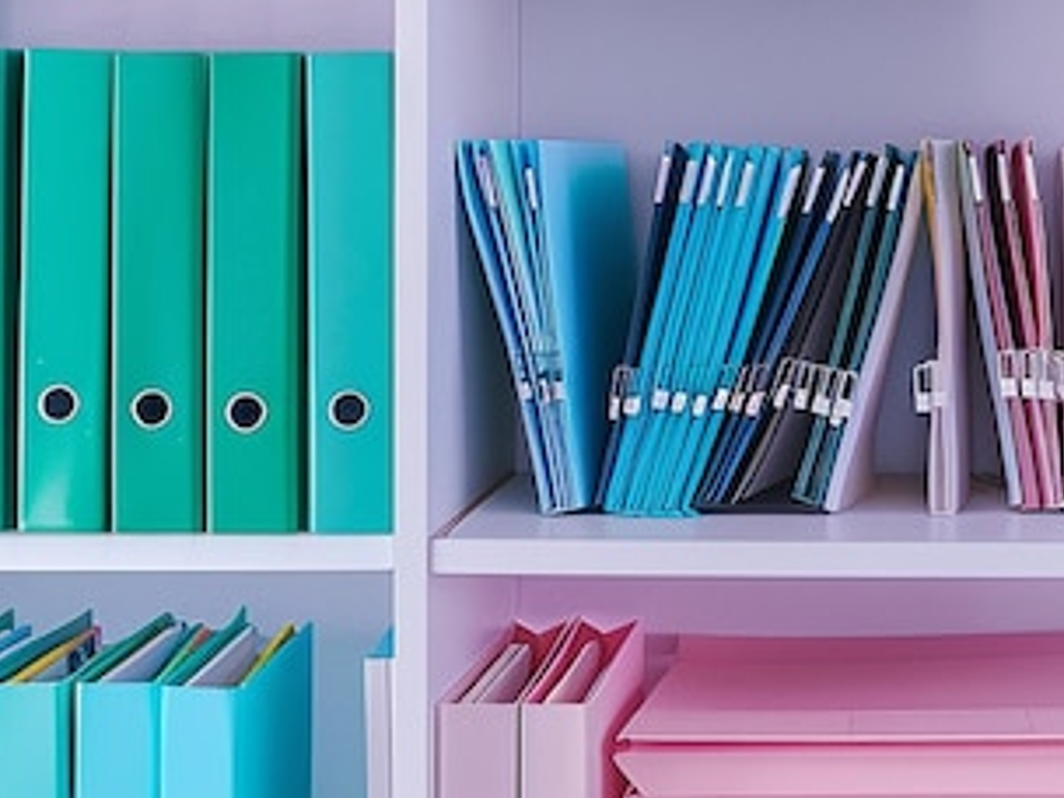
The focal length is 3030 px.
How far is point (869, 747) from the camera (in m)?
2.117
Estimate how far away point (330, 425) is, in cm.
204.9
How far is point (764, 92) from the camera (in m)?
2.396
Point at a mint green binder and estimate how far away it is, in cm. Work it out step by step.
Position in the image: (159, 288)
Edge pixels: (155, 530), (159, 54)
Span in the image = sqrt((159 - 155)^2 + (530 - 54)^2) = 476 px
Actual span ≈ 32.3 cm
Distance from the camera = focal length * actual span / span in the image = 3030 * 32.3 / 476 = 205.6 cm
